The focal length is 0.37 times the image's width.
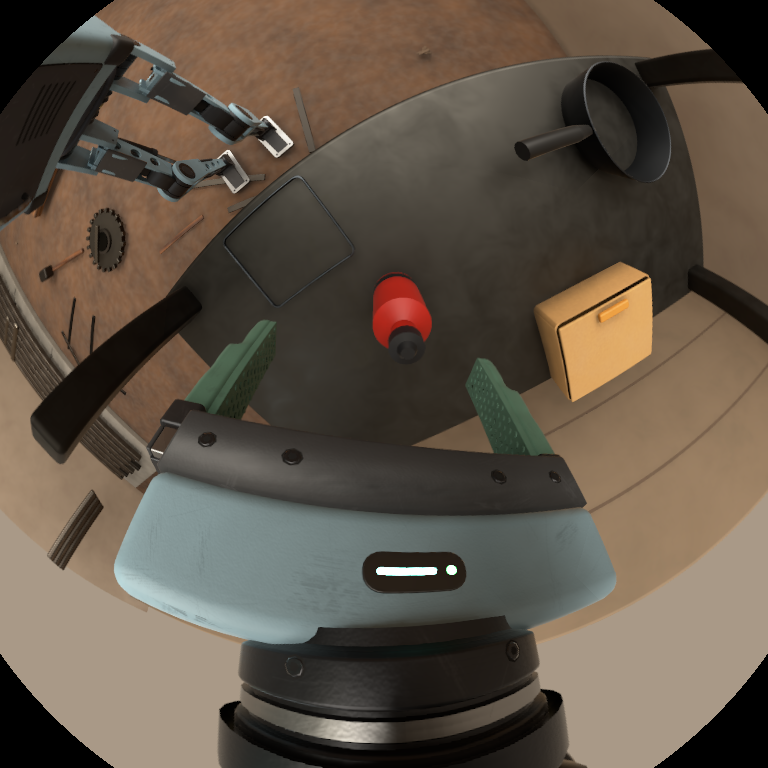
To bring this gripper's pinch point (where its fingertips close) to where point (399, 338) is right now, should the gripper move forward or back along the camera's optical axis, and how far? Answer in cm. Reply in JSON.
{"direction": "forward", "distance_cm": 8.3}

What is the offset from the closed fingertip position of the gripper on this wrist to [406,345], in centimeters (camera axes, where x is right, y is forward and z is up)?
(2.2, 8.1, 1.6)

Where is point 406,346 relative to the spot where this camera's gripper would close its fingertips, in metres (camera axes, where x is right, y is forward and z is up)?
(0.022, 0.080, 0.015)

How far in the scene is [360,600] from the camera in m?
0.036

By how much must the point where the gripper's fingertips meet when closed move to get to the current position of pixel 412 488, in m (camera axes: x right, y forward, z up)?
(0.010, -0.094, -0.039)

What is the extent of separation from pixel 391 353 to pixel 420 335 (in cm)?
2.9

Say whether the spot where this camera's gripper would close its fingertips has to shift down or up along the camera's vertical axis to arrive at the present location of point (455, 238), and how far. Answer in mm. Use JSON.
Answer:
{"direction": "up", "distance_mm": 170}

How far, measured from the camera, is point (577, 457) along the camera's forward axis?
71.9 centimetres

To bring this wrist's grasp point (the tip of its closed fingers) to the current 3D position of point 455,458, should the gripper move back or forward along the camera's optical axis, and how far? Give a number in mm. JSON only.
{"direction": "back", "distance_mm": 84}

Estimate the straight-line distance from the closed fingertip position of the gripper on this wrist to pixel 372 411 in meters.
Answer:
0.342

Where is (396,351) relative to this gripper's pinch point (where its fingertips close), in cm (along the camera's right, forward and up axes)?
(1.4, 8.9, 1.2)

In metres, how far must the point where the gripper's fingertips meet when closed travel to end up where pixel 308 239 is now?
0.252

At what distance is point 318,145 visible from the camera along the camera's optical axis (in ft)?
2.612

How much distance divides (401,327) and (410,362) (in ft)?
0.105

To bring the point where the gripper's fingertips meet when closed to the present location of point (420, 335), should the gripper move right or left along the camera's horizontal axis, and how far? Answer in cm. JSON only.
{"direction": "right", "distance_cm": 3.5}

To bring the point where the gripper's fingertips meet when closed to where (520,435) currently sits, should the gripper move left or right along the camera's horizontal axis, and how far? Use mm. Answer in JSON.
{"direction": "right", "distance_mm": 59}

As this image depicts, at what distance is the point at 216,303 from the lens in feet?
1.175

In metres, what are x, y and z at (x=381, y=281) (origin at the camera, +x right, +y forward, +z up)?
(-0.003, 0.334, 0.127)

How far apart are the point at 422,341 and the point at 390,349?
0.093 ft

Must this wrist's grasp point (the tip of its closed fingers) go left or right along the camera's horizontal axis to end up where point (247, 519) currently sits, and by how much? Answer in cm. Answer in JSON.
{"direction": "left", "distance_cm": 2.1}
